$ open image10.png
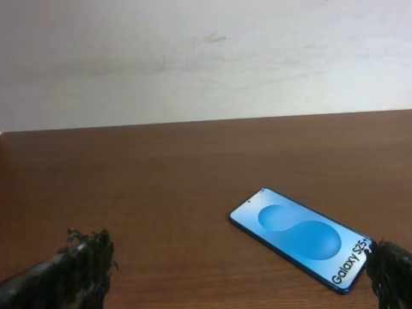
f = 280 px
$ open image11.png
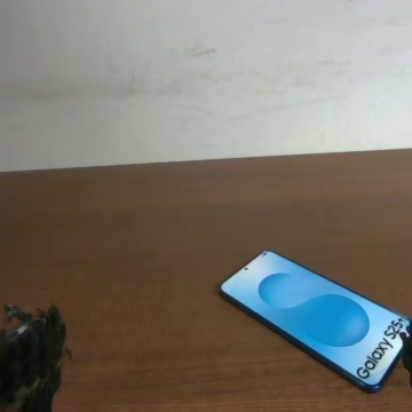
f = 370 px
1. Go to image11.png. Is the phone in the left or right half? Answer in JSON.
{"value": "right"}
